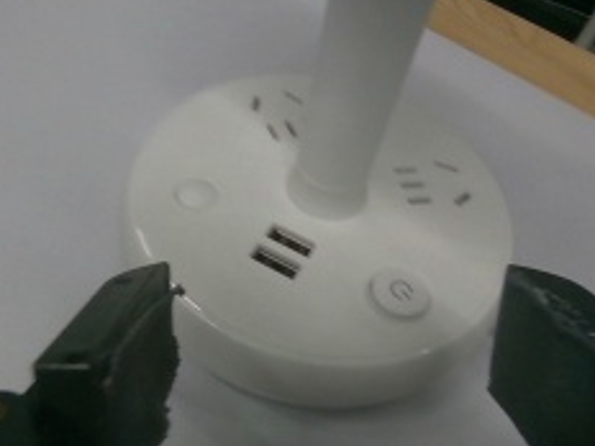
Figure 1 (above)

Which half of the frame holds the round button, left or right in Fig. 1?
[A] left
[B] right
B
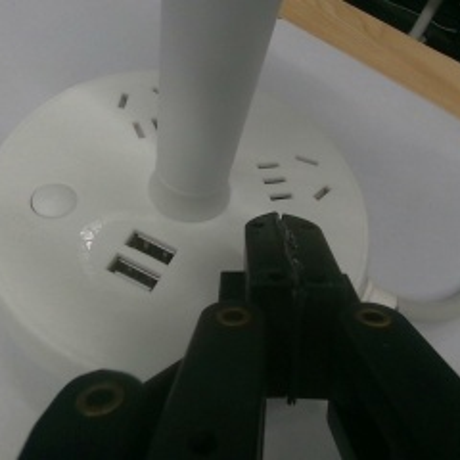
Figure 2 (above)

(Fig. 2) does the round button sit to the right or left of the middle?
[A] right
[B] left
B
